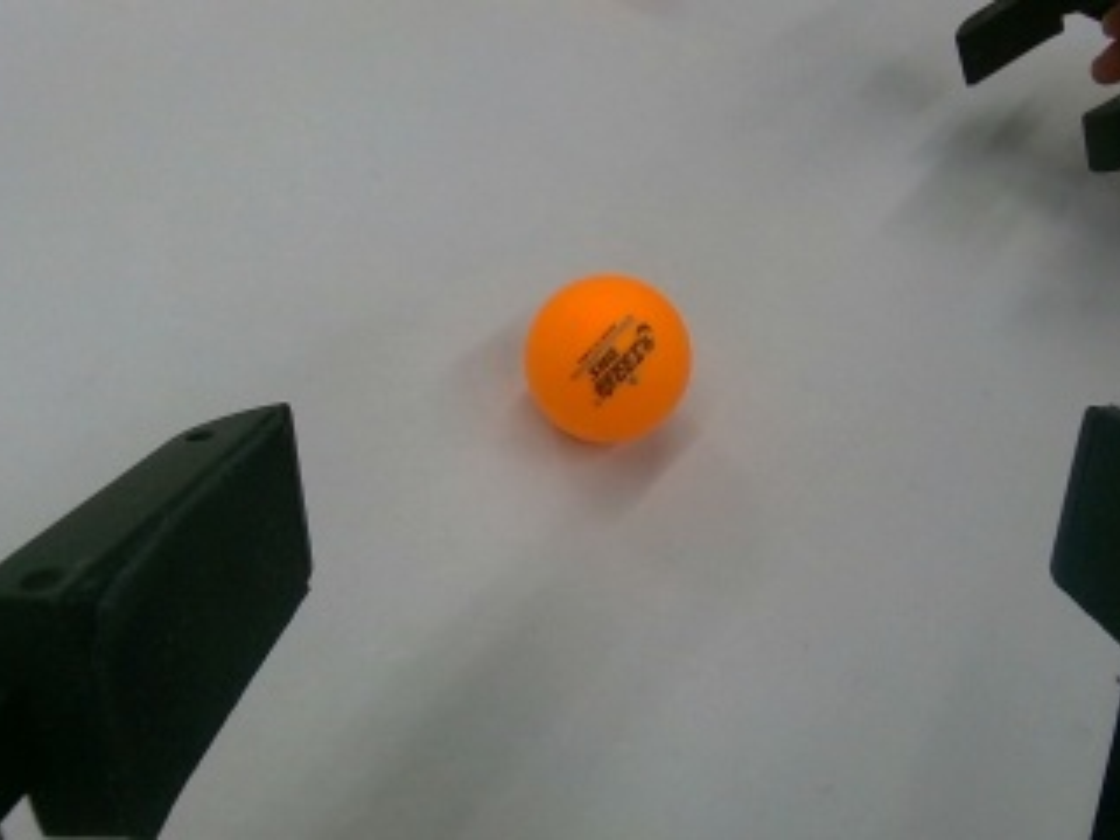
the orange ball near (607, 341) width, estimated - 4 centimetres
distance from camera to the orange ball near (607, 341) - 17 centimetres
